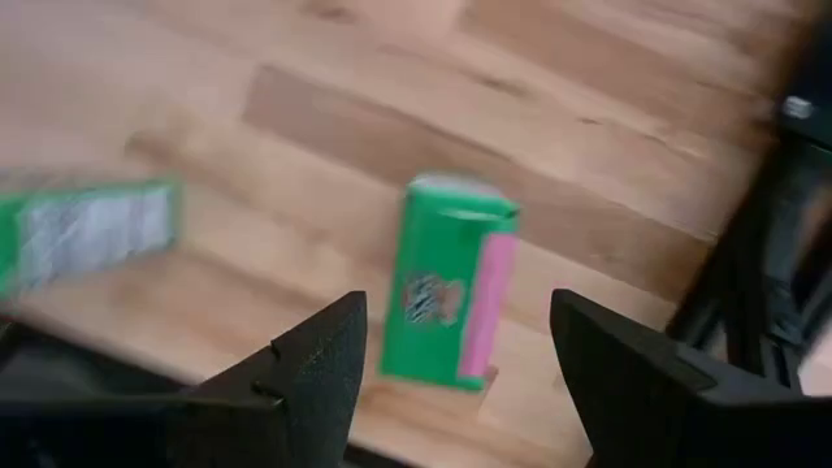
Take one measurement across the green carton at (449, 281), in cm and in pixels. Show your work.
Real size ≈ 4.0 cm
Endpoints: (394, 272), (503, 290)
Size in pixels = √((503 − 394)² + (290 − 272)²) = 110 px
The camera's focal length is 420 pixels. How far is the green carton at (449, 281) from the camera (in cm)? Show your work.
Distance from the camera = focal length × real size / size in pixels = 420 × 4.0 / 110 = 15.3 cm
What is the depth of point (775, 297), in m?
0.22
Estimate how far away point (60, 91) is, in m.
0.26
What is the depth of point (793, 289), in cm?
23.8
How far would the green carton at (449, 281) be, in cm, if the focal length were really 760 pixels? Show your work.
Distance from the camera = focal length × real size / size in pixels = 760 × 4.0 / 110 = 27.6 cm
